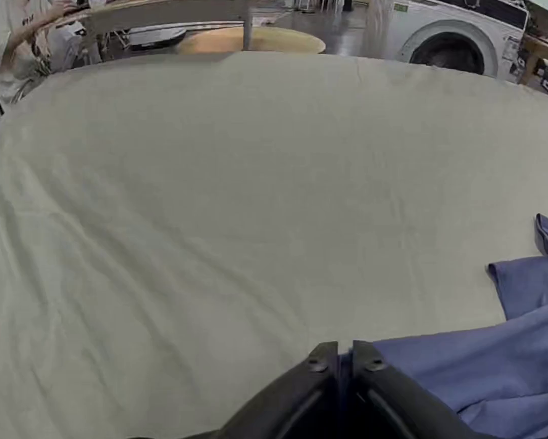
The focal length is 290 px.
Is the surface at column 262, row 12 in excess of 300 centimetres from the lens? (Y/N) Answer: Y
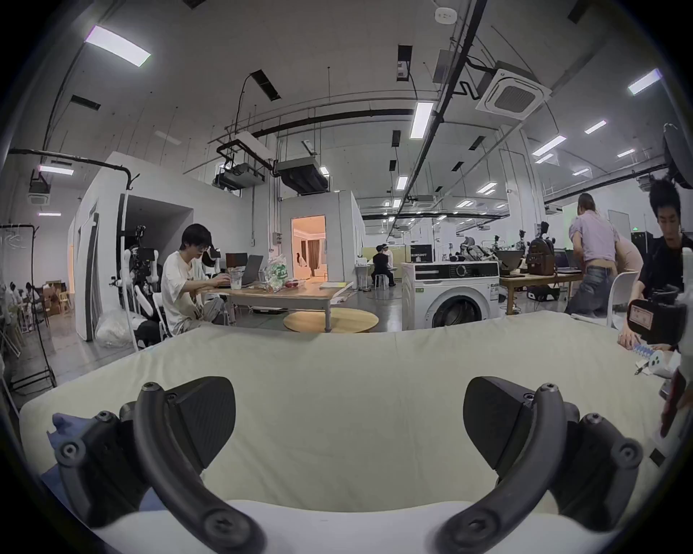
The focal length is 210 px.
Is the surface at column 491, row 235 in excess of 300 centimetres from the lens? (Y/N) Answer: Y
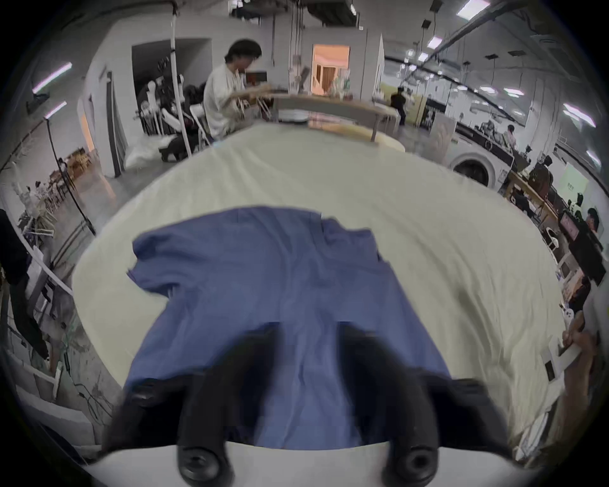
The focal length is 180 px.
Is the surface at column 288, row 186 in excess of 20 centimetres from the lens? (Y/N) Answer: Y
